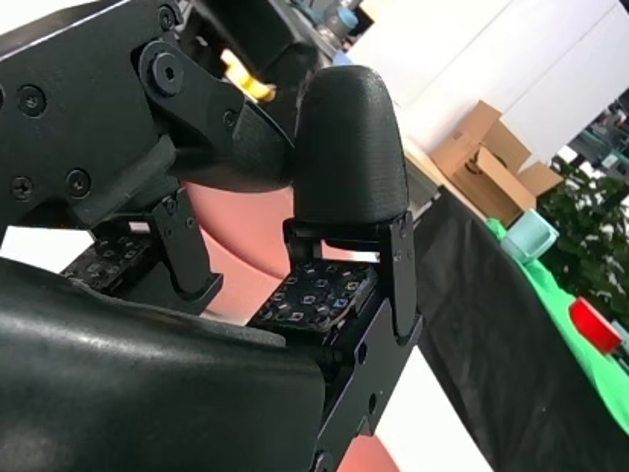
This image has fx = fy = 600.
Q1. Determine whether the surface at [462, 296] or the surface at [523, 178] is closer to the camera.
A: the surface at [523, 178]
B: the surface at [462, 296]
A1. B

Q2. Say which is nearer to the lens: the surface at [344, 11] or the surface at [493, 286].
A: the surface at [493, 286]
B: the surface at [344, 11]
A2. A

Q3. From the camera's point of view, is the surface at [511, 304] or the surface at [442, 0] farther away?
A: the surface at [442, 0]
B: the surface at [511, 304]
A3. A

